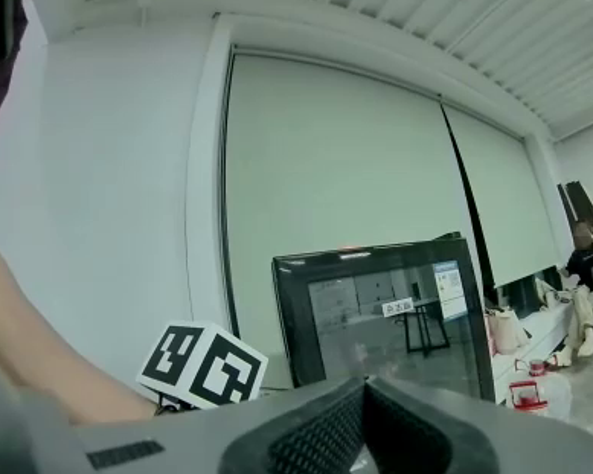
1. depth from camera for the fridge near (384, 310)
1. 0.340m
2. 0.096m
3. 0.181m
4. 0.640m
1. 0.340m
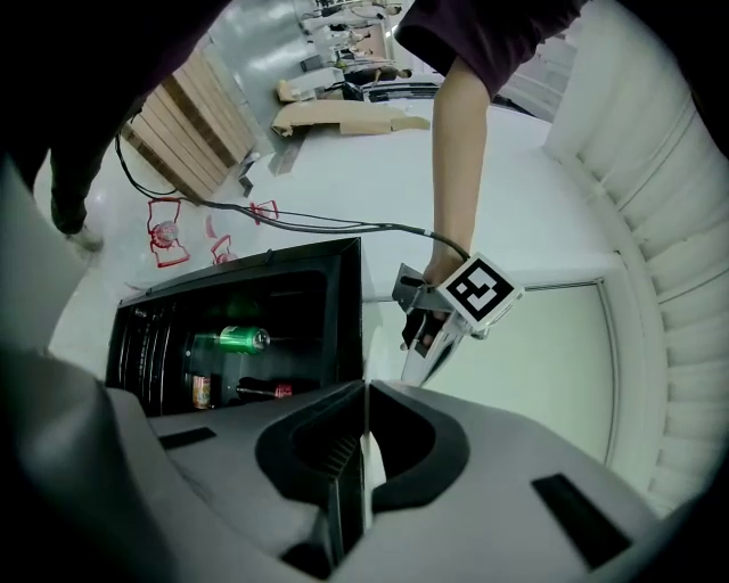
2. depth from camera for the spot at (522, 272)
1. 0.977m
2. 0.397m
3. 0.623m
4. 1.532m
3. 0.623m
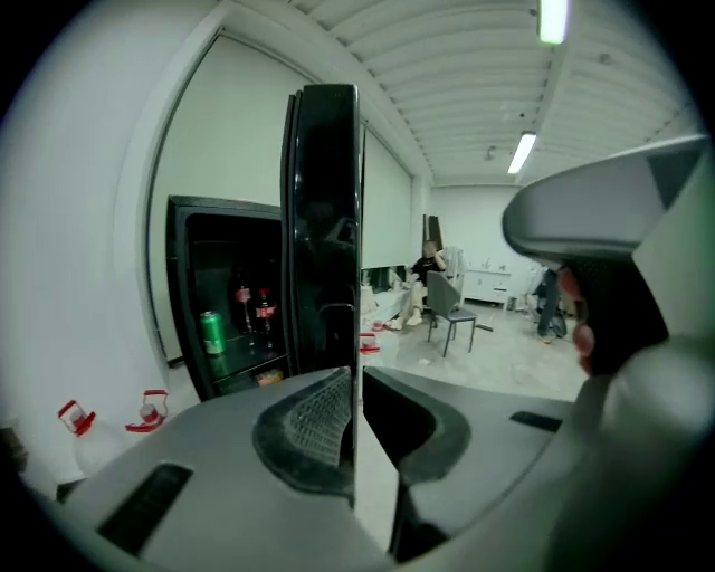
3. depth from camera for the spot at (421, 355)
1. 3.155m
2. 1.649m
2. 1.649m
